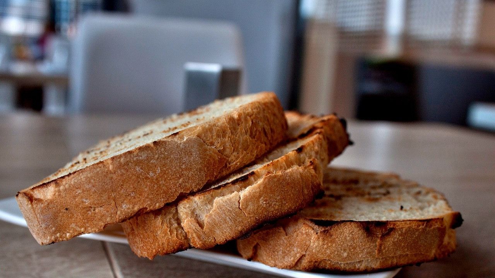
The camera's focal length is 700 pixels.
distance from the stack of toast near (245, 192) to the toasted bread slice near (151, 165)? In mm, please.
That's roughly 40 mm.
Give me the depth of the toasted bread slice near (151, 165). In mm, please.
288 mm, roughly.
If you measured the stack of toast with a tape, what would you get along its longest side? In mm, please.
182 mm, roughly.
